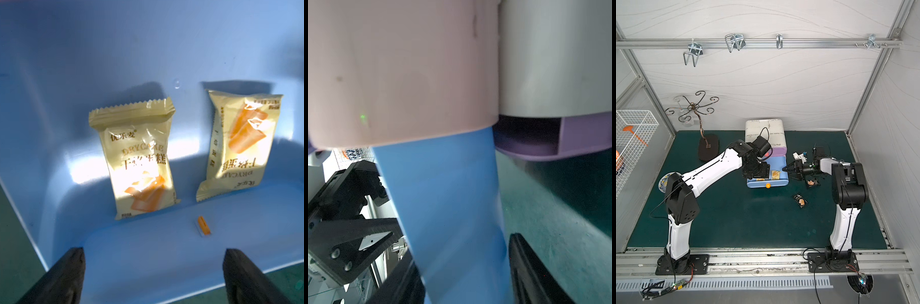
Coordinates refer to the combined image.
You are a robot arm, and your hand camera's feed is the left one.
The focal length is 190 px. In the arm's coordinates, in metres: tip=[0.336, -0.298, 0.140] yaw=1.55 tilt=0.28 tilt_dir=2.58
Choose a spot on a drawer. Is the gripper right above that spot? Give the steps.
Drawer: at (60, 73)
Spot straight below the gripper: (142, 194)
Error right in the image ~ -0.059 m
Error up in the image ~ 0.092 m
Image right, in the arm's axes = (cos(yaw), sin(yaw)) = (cos(1.55), sin(1.55)) = (0.021, 1.000)
Image up, in the arm's axes = (-sin(yaw), cos(yaw)) = (-1.000, 0.021)
Move = error right * image right + error up * image up = -0.059 * (0.021, 1.000) + 0.092 * (-1.000, 0.021) = (-0.093, -0.057) m
Target = tip + move = (0.336, -0.298) + (-0.093, -0.057) = (0.243, -0.355) m
Length of the move = sqrt((-0.093)**2 + (-0.057)**2) = 0.109 m
Lined up (within 0.02 m)? 0.109 >= 0.02, so no
